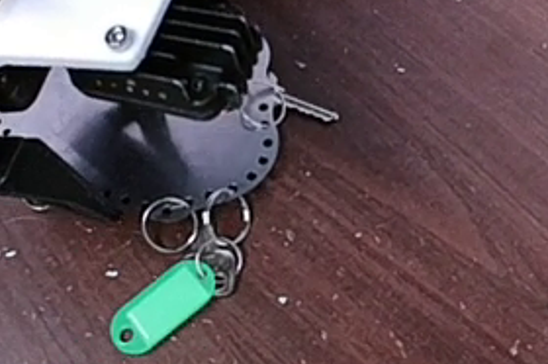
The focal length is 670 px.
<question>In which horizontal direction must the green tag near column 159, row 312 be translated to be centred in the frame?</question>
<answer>right</answer>
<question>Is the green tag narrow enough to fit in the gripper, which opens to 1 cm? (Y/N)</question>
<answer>N.</answer>
